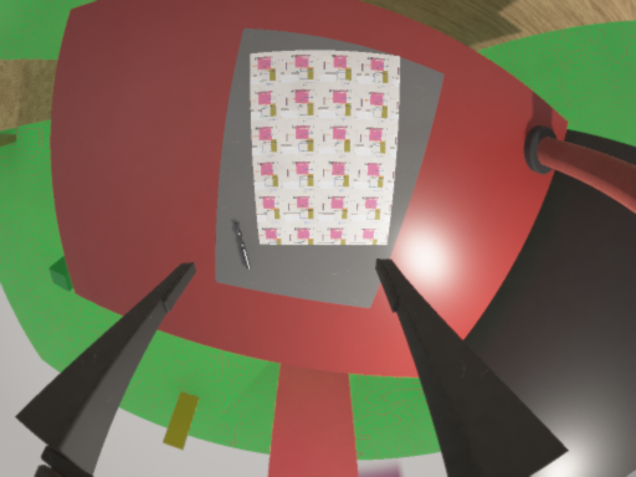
<question>Please compute the straight-line distance between the surface at (x=384, y=333) and the surface at (x=345, y=204). Answer in feet. Return JSON.</question>
<answer>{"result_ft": 1}</answer>
<question>What's the distance between the surface at (x=172, y=429) and the surface at (x=295, y=386)? Answer in feet. Return JSON.</question>
<answer>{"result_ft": 5}</answer>
<question>Measure the surface at (x=190, y=373) to the surface at (x=496, y=25), straight line. Answer in feet. Return JSON.</question>
<answer>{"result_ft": 10}</answer>
